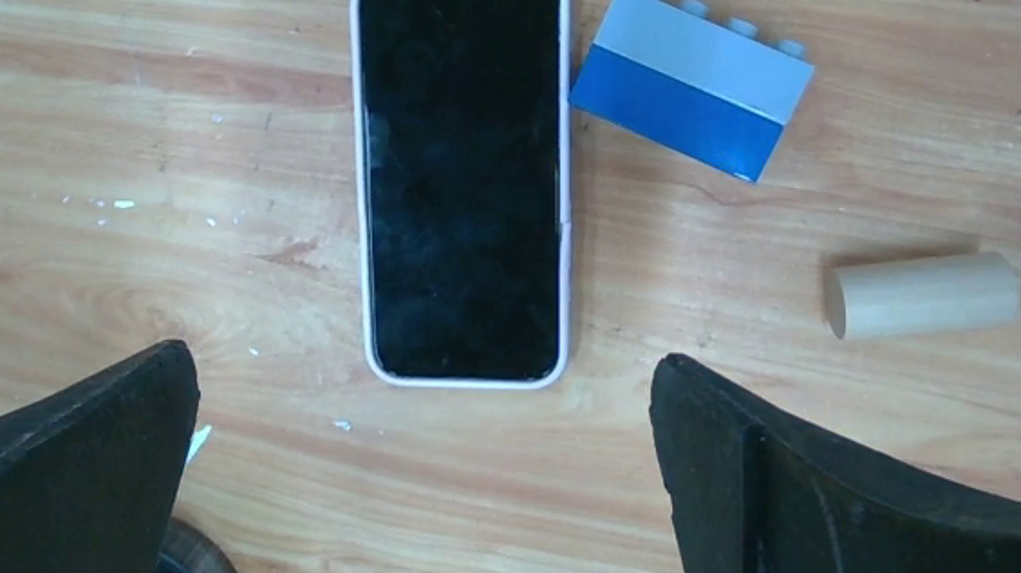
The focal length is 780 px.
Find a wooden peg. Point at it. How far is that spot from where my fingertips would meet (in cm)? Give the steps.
Where the fingertips would meet: pixel (420, 360), depth ~ 14.9 cm
Wooden peg: pixel (922, 295), depth ~ 24.2 cm
Ahead = object depth - fingertip depth = 24.2 - 14.9 = 9.3 cm
Right of the fingertips ~ 15.4 cm
Down from the fingertips ~ -0.9 cm
Straight-line distance = sqrt(ahead**2 + right**2 + down**2) = sqrt(9.3**2 + 15.4**2 + (-0.9)**2) = 18.0 cm
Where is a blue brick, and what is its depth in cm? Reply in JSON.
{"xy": [691, 82], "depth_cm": 23.6}
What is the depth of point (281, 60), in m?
0.291
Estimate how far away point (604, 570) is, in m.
0.302
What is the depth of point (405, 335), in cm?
28.7
